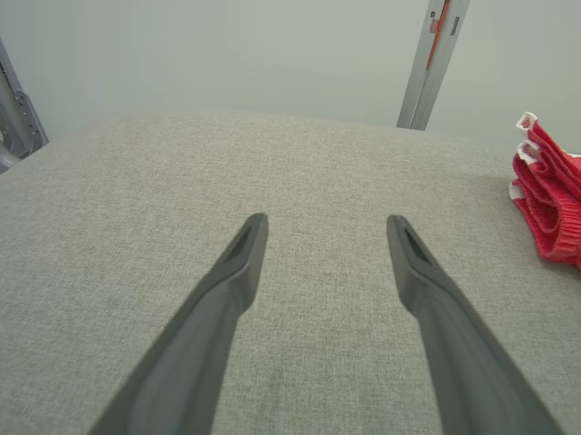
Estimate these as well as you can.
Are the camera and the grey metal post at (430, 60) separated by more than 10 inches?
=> yes
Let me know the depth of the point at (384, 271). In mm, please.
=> Looks like 206 millimeters.
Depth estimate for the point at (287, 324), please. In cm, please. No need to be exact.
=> It's 18 centimeters away.
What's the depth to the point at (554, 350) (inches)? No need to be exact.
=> Maybe 7 inches.
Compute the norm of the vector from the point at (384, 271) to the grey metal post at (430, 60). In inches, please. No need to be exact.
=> They're about 24 inches apart.
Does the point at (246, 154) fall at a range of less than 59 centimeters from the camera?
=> yes
